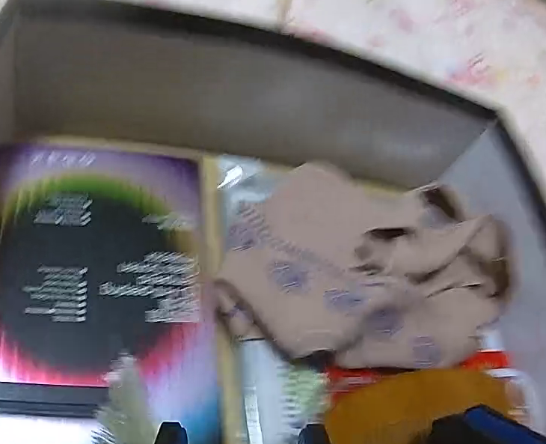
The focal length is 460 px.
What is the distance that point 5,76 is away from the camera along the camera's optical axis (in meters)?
0.18

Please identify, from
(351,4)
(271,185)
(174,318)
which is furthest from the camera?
(351,4)

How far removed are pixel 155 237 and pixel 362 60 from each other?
14.6 centimetres

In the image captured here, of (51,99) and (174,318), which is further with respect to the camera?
(51,99)

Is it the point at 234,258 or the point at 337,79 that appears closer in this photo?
the point at 234,258

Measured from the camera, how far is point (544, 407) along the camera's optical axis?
0.714ft

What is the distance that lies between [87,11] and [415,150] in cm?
22.0

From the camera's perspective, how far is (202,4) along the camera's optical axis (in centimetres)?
38.9

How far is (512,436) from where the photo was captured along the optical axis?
0.15 m

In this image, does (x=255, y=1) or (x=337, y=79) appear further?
(x=255, y=1)

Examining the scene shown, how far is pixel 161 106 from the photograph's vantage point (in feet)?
0.80

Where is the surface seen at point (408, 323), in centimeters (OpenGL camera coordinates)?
(6.3, -4.4, -20.1)

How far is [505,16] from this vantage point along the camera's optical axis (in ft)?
2.14

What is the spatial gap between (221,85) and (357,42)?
27.1cm

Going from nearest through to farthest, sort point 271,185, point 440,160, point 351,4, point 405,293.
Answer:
1. point 405,293
2. point 271,185
3. point 440,160
4. point 351,4

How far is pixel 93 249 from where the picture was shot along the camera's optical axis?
7.03 inches

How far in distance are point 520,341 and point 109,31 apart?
0.28m

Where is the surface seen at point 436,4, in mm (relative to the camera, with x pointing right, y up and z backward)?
(249, 344, -622)

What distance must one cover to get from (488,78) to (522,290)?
15.21 inches

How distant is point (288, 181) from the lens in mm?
245

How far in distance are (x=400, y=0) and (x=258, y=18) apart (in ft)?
0.99

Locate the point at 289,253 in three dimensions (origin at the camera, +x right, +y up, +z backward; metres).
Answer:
(0.007, -0.014, -0.206)

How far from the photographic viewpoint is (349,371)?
196 millimetres
